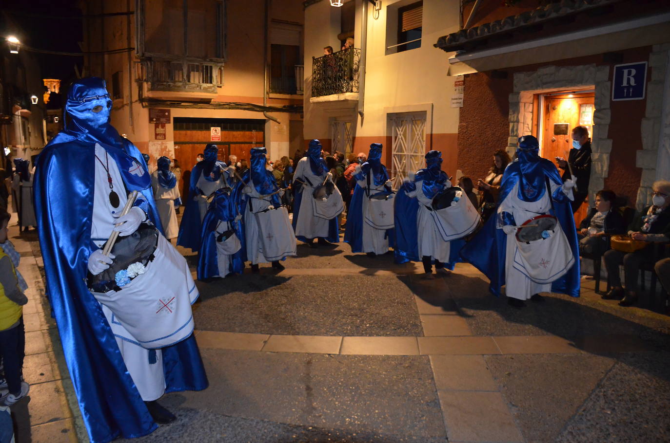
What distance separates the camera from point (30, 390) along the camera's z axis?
4082mm

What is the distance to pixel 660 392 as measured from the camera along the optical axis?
4.00 metres

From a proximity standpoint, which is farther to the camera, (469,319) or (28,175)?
(28,175)

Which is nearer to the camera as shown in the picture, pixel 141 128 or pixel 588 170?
pixel 588 170

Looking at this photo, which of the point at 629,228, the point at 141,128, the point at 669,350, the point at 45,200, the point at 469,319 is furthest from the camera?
the point at 141,128

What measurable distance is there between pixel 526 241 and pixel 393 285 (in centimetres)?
196

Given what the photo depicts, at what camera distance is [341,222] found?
12.5 m

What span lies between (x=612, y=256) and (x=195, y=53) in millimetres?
15789

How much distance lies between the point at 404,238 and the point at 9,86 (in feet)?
105

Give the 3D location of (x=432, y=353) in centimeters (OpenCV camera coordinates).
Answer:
(89, 121, 482)

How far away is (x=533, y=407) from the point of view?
3828 millimetres

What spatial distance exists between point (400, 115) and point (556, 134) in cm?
466

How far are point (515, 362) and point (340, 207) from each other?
536cm

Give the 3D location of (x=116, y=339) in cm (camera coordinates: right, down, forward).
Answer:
(-138, 75, 334)

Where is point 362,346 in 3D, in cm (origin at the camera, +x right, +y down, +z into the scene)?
(26, 119, 500)

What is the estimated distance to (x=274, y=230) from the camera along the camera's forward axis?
24.6ft

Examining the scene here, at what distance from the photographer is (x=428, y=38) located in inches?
467

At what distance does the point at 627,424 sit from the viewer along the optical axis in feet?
11.7

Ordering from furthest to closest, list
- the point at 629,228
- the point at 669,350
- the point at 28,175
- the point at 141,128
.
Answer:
1. the point at 141,128
2. the point at 28,175
3. the point at 629,228
4. the point at 669,350

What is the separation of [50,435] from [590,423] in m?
3.60

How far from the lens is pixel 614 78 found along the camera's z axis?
754cm

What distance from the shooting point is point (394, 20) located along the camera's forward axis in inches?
527

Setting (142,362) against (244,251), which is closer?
(142,362)
